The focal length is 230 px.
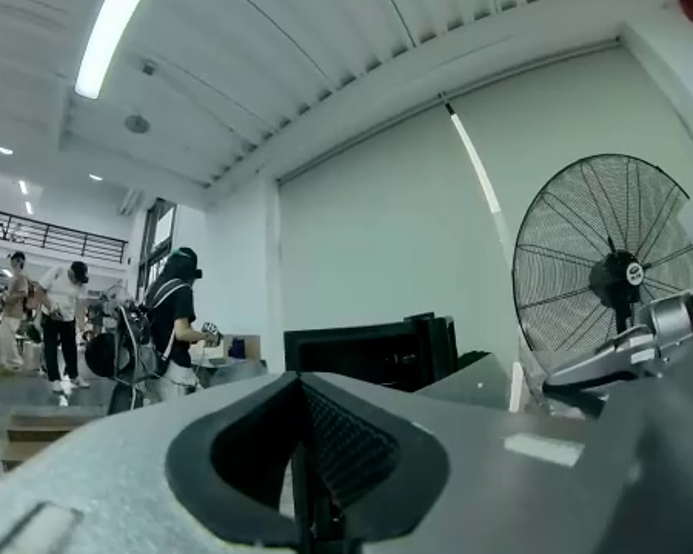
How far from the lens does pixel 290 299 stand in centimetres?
205.1

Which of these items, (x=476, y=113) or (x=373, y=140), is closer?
(x=476, y=113)

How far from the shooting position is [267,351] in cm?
185.2

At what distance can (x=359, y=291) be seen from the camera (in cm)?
178.3

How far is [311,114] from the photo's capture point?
1.812 m

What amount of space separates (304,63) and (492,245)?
6.085ft

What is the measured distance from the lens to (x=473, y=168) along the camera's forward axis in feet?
4.831

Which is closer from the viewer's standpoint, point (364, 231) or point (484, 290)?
point (484, 290)

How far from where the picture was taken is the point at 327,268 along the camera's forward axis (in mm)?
1925

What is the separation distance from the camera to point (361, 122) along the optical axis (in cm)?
176.0

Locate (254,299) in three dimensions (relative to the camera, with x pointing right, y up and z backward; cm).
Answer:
(-82.3, -21.3, -199.9)

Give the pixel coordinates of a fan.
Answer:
[607, 263]

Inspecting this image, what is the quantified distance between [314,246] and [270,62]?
154.8 cm

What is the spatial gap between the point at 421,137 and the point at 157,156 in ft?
8.602

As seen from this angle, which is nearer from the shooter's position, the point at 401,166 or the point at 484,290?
the point at 484,290

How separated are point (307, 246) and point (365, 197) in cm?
66.2

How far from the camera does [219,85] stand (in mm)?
1310

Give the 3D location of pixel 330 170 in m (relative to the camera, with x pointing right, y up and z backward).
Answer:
(-0.123, 0.982, -2.016)
